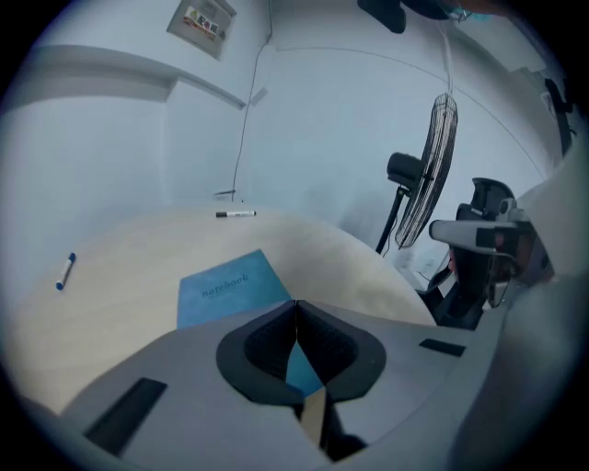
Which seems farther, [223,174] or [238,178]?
[238,178]

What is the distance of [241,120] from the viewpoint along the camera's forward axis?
0.999 meters

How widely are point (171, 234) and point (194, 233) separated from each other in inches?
2.78

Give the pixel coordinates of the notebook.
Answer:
(230, 287)

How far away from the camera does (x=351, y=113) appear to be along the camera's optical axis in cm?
89.3

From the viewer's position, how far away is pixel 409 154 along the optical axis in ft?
2.916

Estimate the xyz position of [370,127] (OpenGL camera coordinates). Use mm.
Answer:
(639, 874, -900)

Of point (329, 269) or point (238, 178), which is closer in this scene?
point (329, 269)

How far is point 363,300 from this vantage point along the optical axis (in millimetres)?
220

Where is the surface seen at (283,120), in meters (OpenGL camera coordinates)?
(-0.086, 1.010, -1.042)

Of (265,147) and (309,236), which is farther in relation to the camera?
(265,147)

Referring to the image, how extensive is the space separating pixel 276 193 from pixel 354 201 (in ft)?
2.458

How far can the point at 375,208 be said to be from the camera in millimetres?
1154

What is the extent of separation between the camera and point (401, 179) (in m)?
0.567

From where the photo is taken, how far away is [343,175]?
1120 mm

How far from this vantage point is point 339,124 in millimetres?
958

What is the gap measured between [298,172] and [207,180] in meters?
0.779

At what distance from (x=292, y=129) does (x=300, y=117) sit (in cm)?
13.0
